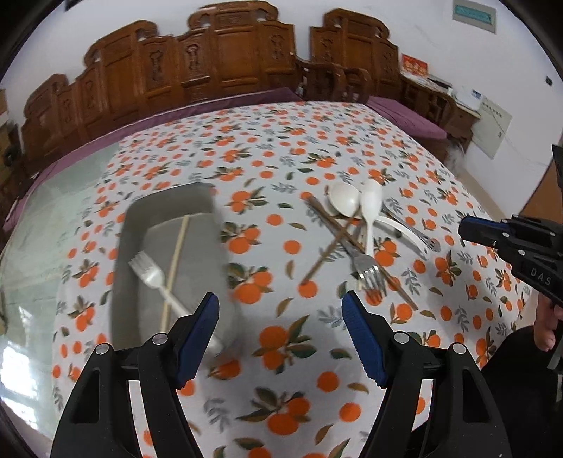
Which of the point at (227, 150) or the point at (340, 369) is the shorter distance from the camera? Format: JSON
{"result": "point at (340, 369)"}
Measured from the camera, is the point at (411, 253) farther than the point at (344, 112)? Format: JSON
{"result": false}
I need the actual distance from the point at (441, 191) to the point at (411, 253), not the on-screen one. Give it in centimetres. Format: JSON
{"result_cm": 21.4}
